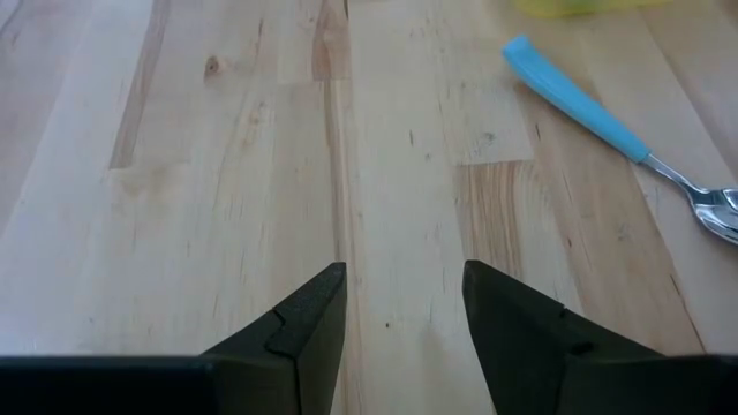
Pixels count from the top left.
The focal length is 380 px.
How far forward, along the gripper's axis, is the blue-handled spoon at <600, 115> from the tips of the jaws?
90 millimeters ahead.
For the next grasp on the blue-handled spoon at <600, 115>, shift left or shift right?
I'd say right.
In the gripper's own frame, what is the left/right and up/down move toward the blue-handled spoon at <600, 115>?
It's 101 millimeters right and 37 millimeters up.
